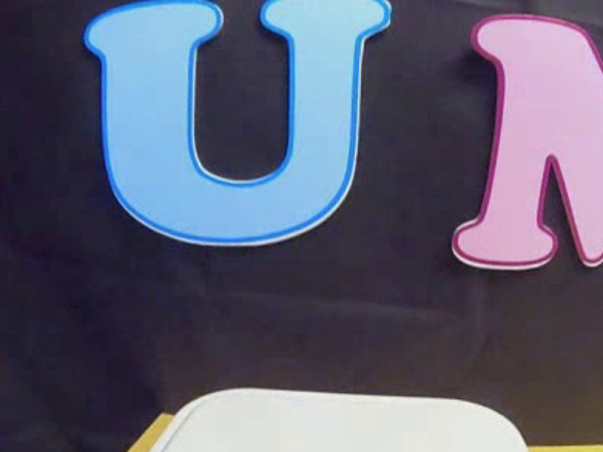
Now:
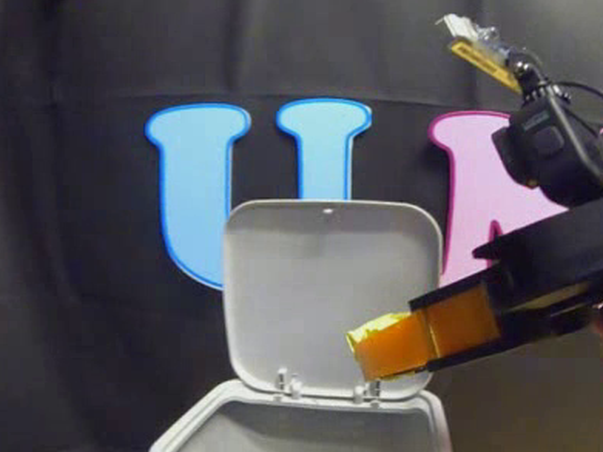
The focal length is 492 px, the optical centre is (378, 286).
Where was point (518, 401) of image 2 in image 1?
[553, 379]
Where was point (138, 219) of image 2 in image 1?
[75, 149]
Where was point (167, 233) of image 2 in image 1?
[110, 162]
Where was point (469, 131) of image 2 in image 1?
[522, 39]
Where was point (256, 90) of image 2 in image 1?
out of view
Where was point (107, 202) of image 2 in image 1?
[39, 133]
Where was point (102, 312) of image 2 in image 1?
[39, 272]
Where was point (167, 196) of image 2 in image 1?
[110, 116]
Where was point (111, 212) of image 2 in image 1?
[44, 144]
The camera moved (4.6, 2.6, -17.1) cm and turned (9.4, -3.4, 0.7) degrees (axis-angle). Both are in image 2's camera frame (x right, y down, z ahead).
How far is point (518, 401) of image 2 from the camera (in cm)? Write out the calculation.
In image 1: (553, 379)
Lens distortion: too large to triangulate
Estimated depth ≈ 73.5 cm
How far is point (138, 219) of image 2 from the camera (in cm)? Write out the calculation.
In image 1: (75, 149)
Lens distortion: too large to triangulate
Estimated depth ≈ 70.2 cm
